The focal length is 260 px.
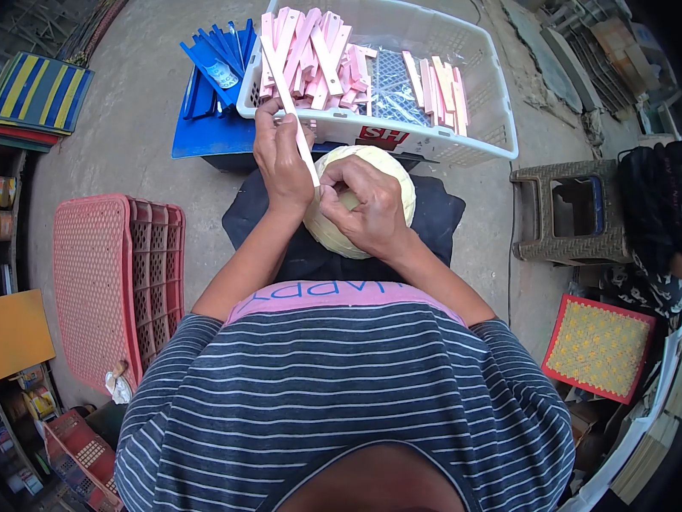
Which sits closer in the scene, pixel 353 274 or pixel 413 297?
pixel 413 297

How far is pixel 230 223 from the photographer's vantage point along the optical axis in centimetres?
43.4

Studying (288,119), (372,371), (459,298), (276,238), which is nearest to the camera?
(372,371)

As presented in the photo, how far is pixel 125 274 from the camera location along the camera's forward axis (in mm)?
478

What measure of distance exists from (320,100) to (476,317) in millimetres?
390

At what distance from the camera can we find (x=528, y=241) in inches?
31.12

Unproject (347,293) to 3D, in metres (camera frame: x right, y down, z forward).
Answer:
(0.005, 0.032, 0.228)

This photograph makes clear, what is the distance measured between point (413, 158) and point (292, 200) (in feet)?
1.256

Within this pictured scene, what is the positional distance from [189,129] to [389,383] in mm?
624

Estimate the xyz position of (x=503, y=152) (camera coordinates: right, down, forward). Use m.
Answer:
(0.290, -0.182, 0.372)

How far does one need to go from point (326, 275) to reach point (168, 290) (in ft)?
2.039

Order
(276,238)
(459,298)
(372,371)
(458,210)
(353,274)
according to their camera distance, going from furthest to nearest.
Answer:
1. (458,210)
2. (353,274)
3. (459,298)
4. (276,238)
5. (372,371)

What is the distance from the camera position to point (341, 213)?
24.6 cm

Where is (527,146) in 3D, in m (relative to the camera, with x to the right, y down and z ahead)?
(0.837, -0.483, 0.869)

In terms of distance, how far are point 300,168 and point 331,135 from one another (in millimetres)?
289

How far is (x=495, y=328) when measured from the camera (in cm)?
26.7

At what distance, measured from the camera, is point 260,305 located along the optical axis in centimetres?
21.7

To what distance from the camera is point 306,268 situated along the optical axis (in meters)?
0.394

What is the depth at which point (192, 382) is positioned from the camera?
148 mm

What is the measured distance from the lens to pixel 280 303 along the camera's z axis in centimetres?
21.7

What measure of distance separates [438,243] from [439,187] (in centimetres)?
9.8

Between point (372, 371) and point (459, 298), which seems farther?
point (459, 298)

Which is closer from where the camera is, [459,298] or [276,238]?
[276,238]
